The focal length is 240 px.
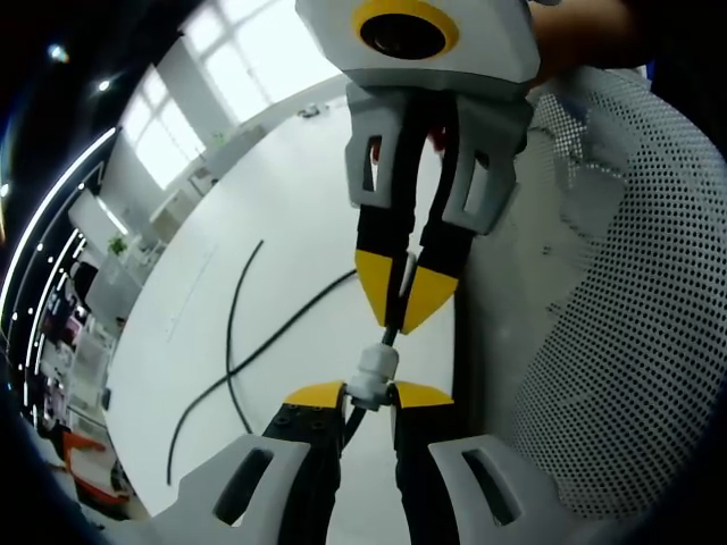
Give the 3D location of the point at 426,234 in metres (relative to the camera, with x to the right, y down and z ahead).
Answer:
(0.027, -0.018, 0.103)

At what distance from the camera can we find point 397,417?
8.2 cm

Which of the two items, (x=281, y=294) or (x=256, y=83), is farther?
(x=256, y=83)

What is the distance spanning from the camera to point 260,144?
1.276 meters

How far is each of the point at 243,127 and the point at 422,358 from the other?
2821mm

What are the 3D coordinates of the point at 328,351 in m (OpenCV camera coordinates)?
(-0.042, 0.088, 0.261)

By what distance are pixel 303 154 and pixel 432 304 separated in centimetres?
78.6

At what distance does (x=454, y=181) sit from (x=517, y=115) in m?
0.041

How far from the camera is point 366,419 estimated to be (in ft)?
0.657

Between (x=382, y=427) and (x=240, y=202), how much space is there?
75.2cm

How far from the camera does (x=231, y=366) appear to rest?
295mm

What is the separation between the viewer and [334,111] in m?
1.084

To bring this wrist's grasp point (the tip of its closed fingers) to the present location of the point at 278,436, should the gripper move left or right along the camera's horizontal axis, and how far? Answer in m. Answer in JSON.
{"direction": "left", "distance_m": 0.032}

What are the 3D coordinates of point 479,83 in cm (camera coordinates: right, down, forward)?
(4.1, -6.9, 5.9)

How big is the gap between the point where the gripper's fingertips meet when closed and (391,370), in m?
0.015

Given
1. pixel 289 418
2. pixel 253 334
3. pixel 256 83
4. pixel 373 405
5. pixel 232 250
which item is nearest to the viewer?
pixel 289 418

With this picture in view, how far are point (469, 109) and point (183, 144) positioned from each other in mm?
3693

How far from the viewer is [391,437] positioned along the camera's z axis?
182 millimetres

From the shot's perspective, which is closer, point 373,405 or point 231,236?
point 373,405

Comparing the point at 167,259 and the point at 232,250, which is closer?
the point at 232,250

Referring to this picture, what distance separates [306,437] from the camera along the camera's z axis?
0.064 m

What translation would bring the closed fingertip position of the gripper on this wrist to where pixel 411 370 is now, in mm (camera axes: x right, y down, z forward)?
(40, 35, 101)

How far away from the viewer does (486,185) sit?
83mm

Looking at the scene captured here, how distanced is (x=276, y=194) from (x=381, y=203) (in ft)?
1.866

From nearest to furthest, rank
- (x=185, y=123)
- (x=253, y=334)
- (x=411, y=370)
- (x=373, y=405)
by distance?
(x=373, y=405) → (x=411, y=370) → (x=253, y=334) → (x=185, y=123)

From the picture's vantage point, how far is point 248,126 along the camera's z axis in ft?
6.562

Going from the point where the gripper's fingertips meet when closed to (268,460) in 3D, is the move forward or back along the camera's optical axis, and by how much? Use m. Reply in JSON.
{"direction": "back", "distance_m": 0.066}
